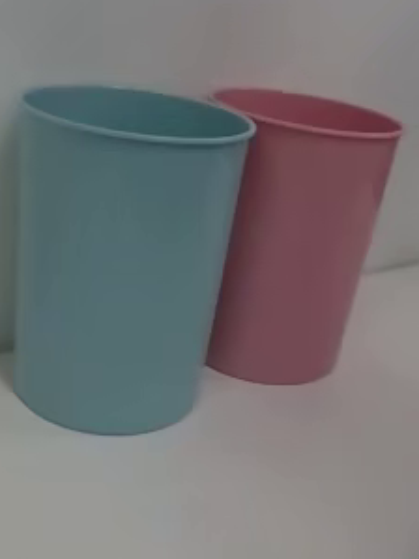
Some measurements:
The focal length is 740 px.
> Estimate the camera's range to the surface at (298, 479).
20.2 in
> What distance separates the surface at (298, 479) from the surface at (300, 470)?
0.4 in
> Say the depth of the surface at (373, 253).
35.4 in
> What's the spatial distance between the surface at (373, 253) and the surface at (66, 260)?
20.2 in
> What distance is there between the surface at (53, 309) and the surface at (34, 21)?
8.2 in
